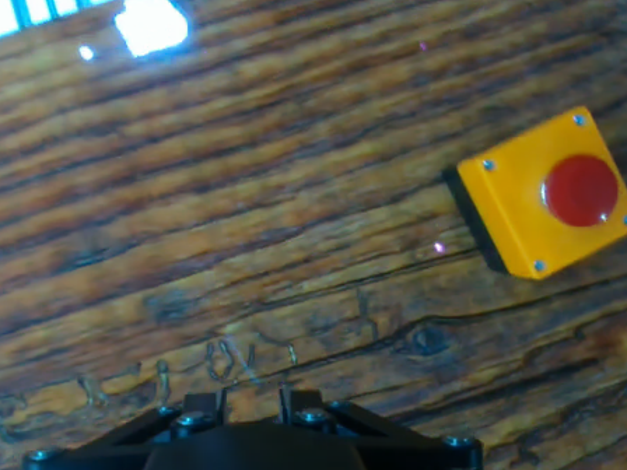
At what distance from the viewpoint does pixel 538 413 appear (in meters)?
0.436

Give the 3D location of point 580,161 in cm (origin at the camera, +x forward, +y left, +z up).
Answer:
(34.8, -14.1, 3.9)

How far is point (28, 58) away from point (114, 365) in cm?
20.5

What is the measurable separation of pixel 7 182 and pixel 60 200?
0.035 meters

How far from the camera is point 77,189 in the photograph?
1.299ft

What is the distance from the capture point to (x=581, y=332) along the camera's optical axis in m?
0.440

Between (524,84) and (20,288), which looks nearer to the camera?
(20,288)

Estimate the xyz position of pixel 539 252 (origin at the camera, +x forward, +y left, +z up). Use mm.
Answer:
(367, -126, -10)

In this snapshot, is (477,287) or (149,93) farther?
(477,287)

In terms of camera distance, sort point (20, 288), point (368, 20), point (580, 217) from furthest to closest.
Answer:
point (368, 20), point (20, 288), point (580, 217)

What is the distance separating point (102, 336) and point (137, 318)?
25 mm

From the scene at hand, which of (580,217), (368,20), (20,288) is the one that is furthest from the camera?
(368,20)

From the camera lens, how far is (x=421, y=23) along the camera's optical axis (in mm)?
423

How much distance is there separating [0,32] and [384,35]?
9.73 inches

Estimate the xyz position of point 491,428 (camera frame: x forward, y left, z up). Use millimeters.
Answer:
(432, -117, -128)

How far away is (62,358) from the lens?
15.61 inches

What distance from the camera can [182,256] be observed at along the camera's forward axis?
0.405 m

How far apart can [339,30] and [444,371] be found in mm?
235

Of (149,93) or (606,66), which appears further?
(606,66)

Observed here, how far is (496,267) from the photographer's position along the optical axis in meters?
0.432

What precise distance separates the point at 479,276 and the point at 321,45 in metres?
0.185

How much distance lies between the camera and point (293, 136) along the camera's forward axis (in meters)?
0.413

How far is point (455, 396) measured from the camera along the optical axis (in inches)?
16.90
